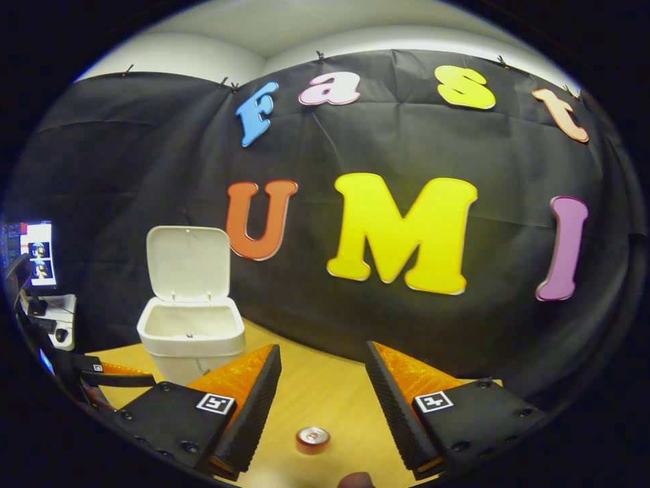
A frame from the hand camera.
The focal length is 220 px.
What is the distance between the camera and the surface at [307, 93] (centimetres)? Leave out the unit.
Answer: 62.7
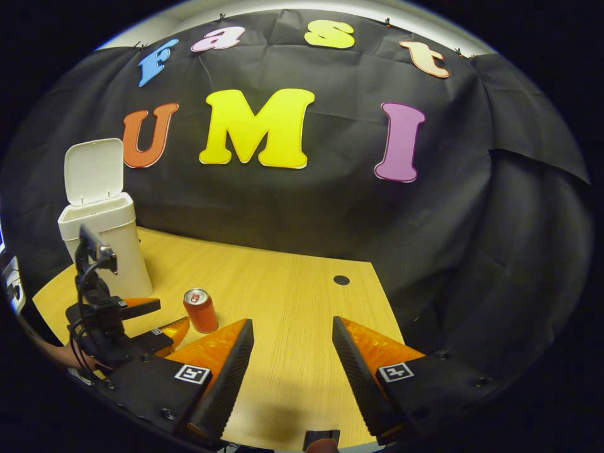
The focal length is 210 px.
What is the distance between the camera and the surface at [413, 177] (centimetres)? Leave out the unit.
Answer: 58.2
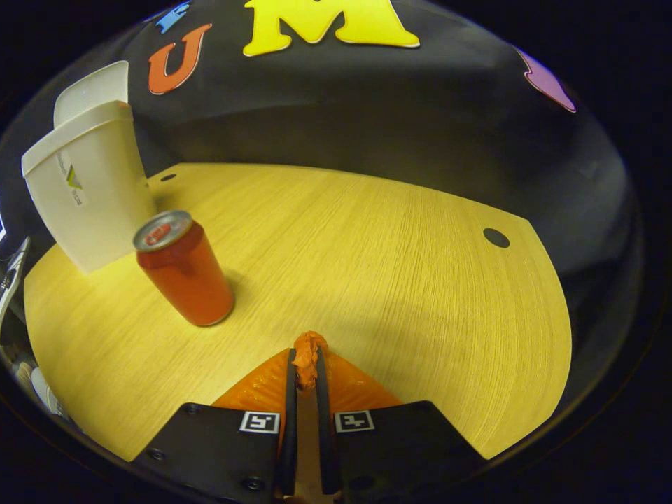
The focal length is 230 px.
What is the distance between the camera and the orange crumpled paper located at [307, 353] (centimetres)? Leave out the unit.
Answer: 12.4
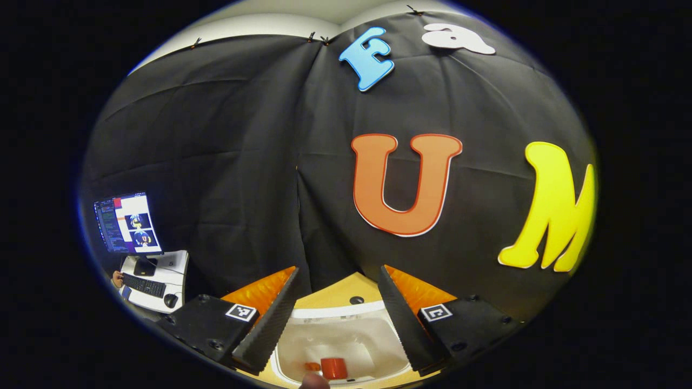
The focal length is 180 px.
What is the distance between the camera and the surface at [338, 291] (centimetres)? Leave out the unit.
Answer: 55.3
